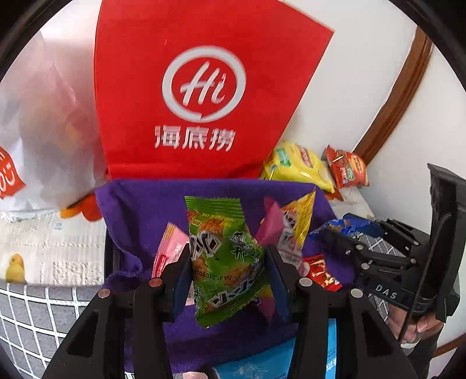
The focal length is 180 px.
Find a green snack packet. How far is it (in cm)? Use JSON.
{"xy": [227, 258], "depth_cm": 9.1}
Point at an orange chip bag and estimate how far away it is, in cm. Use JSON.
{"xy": [347, 166], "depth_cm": 40.3}
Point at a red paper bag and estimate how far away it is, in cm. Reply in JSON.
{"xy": [201, 86], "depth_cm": 14.8}
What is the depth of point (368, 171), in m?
0.493
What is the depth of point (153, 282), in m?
0.072
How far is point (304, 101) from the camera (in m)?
0.310
